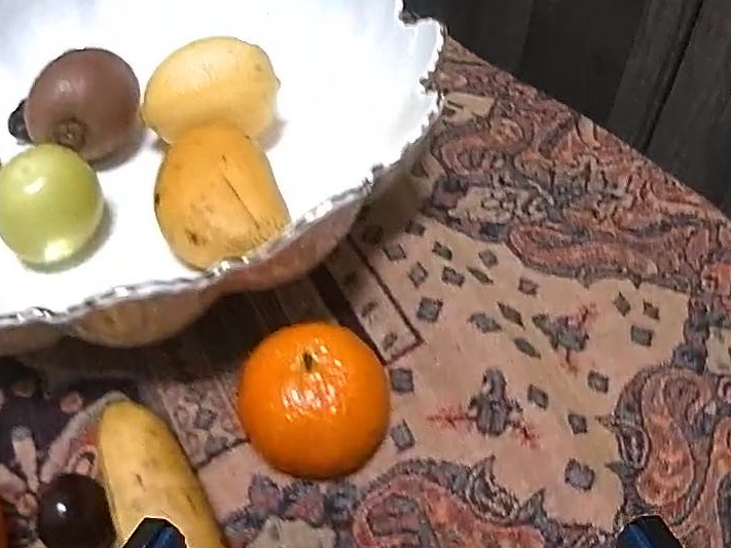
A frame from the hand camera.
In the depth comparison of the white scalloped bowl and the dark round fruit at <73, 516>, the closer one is the dark round fruit.
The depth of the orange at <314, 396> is 18 centimetres.
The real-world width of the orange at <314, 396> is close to 5 centimetres.
